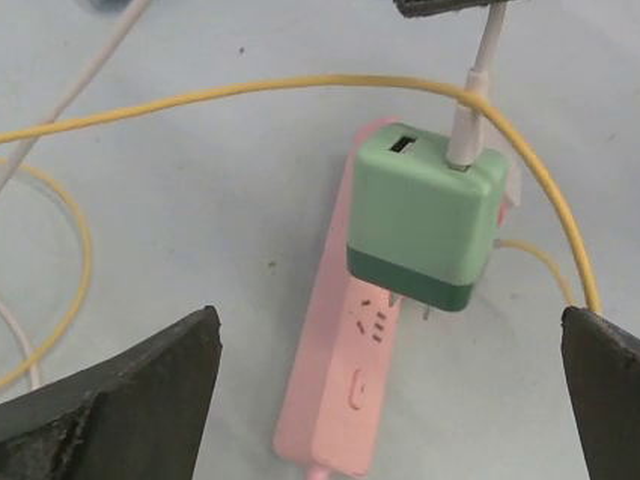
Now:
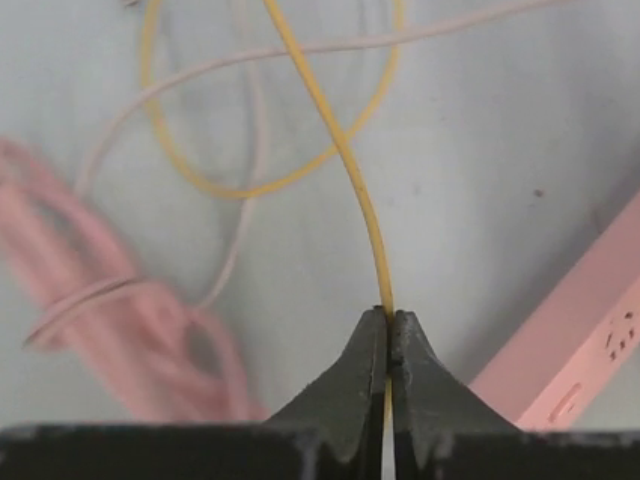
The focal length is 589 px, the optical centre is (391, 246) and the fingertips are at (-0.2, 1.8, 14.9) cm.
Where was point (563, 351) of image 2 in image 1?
[327, 351]
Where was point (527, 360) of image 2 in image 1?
[308, 374]
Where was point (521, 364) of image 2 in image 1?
[305, 380]
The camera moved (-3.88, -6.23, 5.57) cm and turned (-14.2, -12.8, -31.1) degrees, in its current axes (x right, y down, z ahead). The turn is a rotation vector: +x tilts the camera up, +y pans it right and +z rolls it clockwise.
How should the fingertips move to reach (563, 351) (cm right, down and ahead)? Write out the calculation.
In image 1: (327, 351)
Lens distortion: small
Without the rotation = (327, 351) rotated by (14.2, 12.8, 31.1) degrees = (448, 198)
Shift in y = 198 - 351 = -153 px
Pixels from centre = 198 - 246 = -48 px
Depth = (focal length * move down - pixels from centre * move ahead) / shift = (589 * (-6.23) - (-48) * 5.57) / (-153) = (-3669.47 - (-267.36)) / (-153) = -3402.11 / (-153) = 22.2 cm
Right of the camera = (x - centre x) * depth / focal length = (563 - 391) * 22.2 / 589 = 6.5 cm
Down from the camera = (y - centre y) * depth / focal length = (351 - 246) * 22.2 / 589 = 4.0 cm
Offset = (right, down, depth) - fingertips = (6.5, 4.0, 22.2) - (-0.2, 1.8, 14.9) = (6.7, 2.2, 7.3) cm
Between the fingers? no
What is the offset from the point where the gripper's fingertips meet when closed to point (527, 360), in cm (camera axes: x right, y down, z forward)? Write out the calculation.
In image 1: (308, 374)
Lens distortion: small
Without the rotation = (308, 374) rotated by (14.2, 12.8, 31.1) degrees = (421, 207)
Shift in y = 207 - 360 = -153 px
Pixels from centre = 207 - 246 = -39 px
Depth = (focal length * move down - pixels from centre * move ahead) / shift = (589 * (-6.23) - (-39) * 5.57) / (-153) = (-3669.47 - (-217.23)) / (-153) = -3452.24 / (-153) = 22.6 cm
Right of the camera = (x - centre x) * depth / focal length = (527 - 391) * 22.6 / 589 = 5.2 cm
Down from the camera = (y - centre y) * depth / focal length = (360 - 246) * 22.6 / 589 = 4.4 cm
Offset = (right, down, depth) - fingertips = (5.2, 4.4, 22.6) - (-0.2, 1.8, 14.9) = (5.4, 2.6, 7.7) cm
Between the fingers? no
